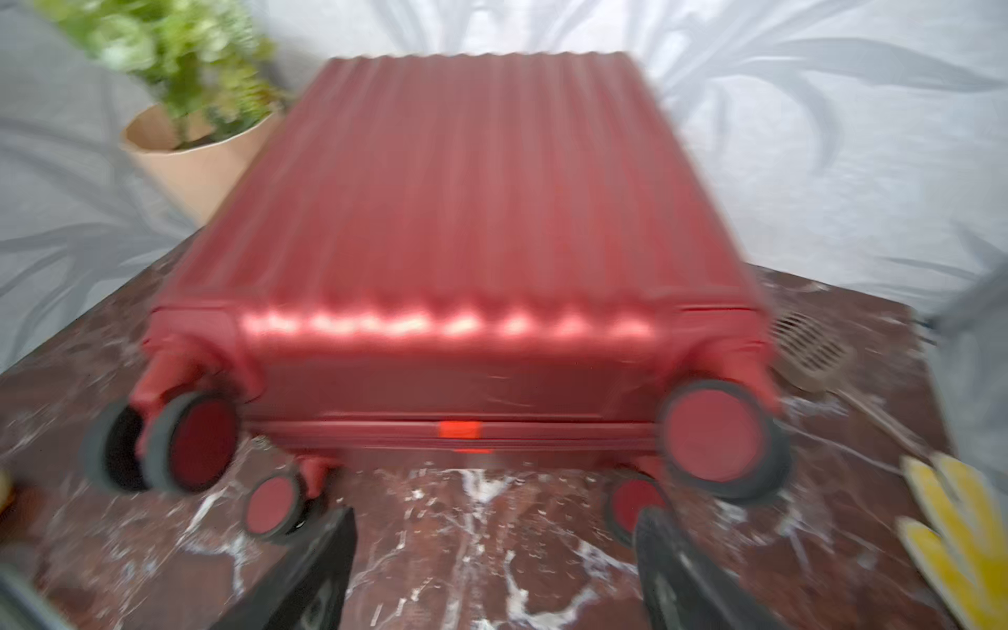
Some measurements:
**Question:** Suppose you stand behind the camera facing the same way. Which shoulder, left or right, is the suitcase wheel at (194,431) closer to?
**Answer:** Left

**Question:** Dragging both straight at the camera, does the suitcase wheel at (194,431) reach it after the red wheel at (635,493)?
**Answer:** No

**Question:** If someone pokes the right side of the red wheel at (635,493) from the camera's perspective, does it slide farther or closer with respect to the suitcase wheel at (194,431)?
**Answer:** Closer

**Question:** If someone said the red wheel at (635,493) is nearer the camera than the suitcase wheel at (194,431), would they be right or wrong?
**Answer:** Wrong

